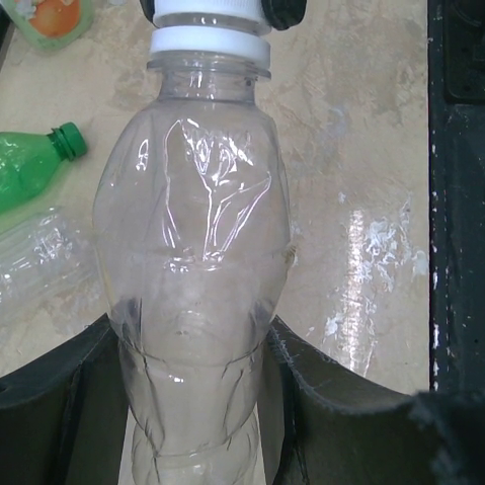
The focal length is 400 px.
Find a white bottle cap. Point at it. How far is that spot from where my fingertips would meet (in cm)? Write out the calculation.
Where the fingertips would meet: pixel (193, 311), depth ≈ 14.8 cm
White bottle cap: pixel (182, 37), depth ≈ 8.8 cm
Forward = object depth − fingertip depth = 8.8 − 14.8 = -6.0 cm
Right of the fingertips ≈ 0.1 cm
Down from the fingertips ≈ -7.1 cm
Total distance = √(forward² + right² + down²) = √((-6.0)² + 0.1² + (-7.1)²) = 9.3 cm
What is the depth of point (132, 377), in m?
0.099
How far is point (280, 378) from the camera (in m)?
0.084
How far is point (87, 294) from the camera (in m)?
0.332
